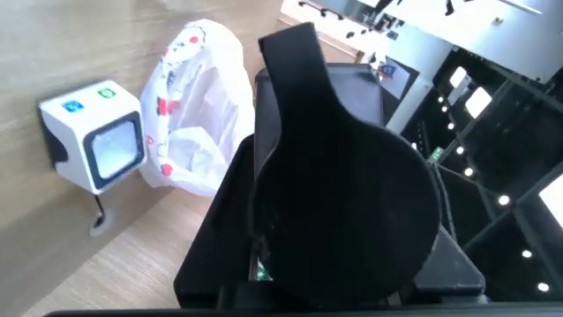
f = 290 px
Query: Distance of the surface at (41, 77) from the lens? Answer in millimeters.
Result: About 295 millimetres.
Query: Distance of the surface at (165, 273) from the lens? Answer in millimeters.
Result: About 570 millimetres.
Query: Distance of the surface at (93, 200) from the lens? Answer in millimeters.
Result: About 470 millimetres.
